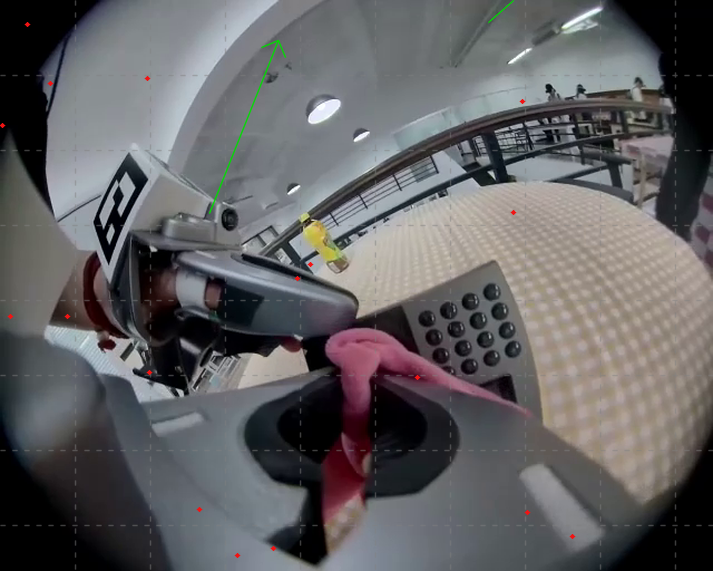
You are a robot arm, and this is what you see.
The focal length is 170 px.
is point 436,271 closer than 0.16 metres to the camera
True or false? false
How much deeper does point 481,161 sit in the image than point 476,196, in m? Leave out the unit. 3.4
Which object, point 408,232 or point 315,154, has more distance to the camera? point 315,154
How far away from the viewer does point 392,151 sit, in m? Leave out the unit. 5.0
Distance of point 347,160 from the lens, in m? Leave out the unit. 5.2
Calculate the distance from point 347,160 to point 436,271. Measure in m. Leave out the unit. 6.7
